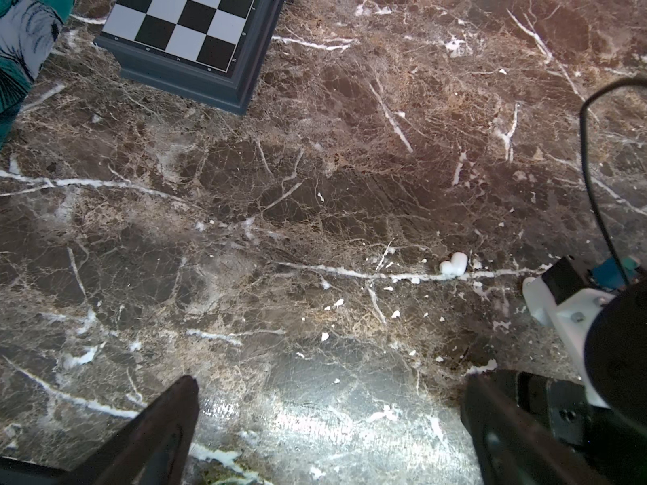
1. Which way should you move, and how far in each direction, so you point directly at the checkered board at (191, 31)?
A) left: 119 mm / up: 130 mm
B) right: 119 mm / up: 130 mm
C) right: 119 mm / down: 130 mm
D) left: 119 mm / down: 130 mm
A) left: 119 mm / up: 130 mm
2. how far forward along the gripper's pointing direction is the checkered board at (191, 31) relative to the finger tips
A) 145 mm
B) 89 mm
C) 55 mm
D) 235 mm
D) 235 mm
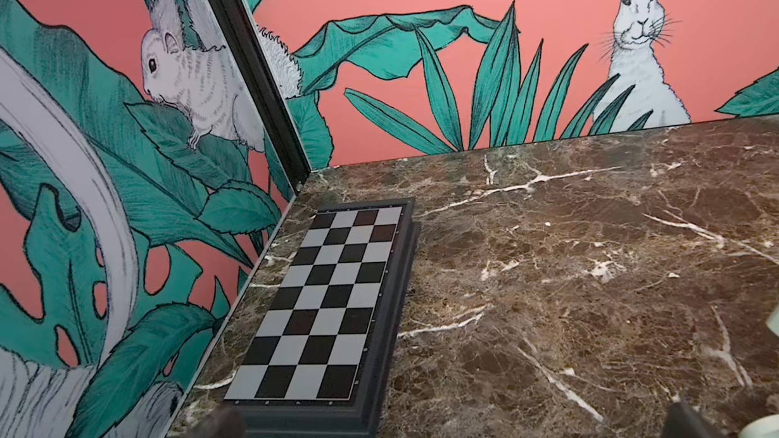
3. how far forward along the gripper's pointing direction is the chessboard at (310, 381) relative to the finger tips
A) 184 mm
B) 108 mm
C) 311 mm
A) 184 mm
